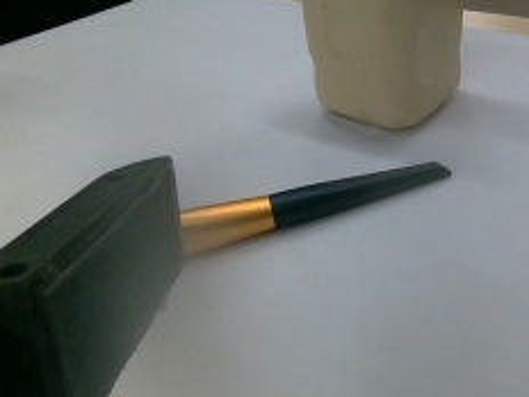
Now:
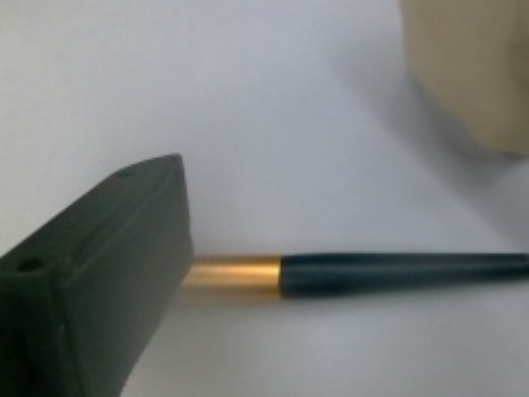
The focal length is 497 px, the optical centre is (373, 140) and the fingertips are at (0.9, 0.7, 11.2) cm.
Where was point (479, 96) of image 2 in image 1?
[373, 81]
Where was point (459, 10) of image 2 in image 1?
[349, 17]
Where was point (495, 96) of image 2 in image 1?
[382, 69]
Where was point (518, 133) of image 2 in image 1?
[404, 102]
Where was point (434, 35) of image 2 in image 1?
[337, 52]
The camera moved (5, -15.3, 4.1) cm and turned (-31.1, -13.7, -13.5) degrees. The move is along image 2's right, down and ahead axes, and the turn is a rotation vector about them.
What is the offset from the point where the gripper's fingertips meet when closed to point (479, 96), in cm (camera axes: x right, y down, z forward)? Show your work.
Match in image 1: (373, 81)
Lens distortion: small
Without the rotation = (373, 81) rotated by (31.1, 13.7, 13.5) degrees = (570, -235)
Disparity in y = -235 - 96 = -331 px
Pixels from centre = -235 - 140 = -375 px
Depth = (focal length · move down - pixels from centre · move ahead) / disparity = (497 · (-15.3) - (-375) · 4.1) / (-331) = (-7604.1 - (-1537.5)) / (-331) = -6066.6 / (-331) = 18.3 cm
Right of the camera = (x - centre x) · depth / focal length = (479 - 373) · 18.3 / 497 = 3.9 cm
Down from the camera = (y - centre y) · depth / focal length = (96 - 140) · 18.3 / 497 = -1.6 cm
From the fingertips = (right, down, depth) - fingertips = (3.9, -1.6, 18.3) - (0.9, 0.7, 11.2) = (3.0, -2.3, 7.1) cm
Is that point where the fingertips would close? no
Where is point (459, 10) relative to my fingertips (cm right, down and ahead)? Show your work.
Match in image 1: (349, 17)
Lens distortion: small
Without the rotation = (349, 17) rotated by (31.1, 13.7, 13.5) degrees = (569, -352)
Disparity in y = -352 - 10 = -362 px
Pixels from centre = -352 - 140 = -492 px
Depth = (focal length · move down - pixels from centre · move ahead) / disparity = (497 · (-15.3) - (-492) · 4.1) / (-362) = (-7604.1 - (-2017.2)) / (-362) = -5586.9 / (-362) = 15.4 cm
Right of the camera = (x - centre x) · depth / focal length = (459 - 373) · 15.4 / 497 = 2.7 cm
Down from the camera = (y - centre y) · depth / focal length = (10 - 140) · 15.4 / 497 = -4.0 cm
From the fingertips = (right, down, depth) - fingertips = (2.7, -4.0, 15.4) - (0.9, 0.7, 11.2) = (1.8, -4.7, 4.2) cm
Is that point where the fingertips would close? no
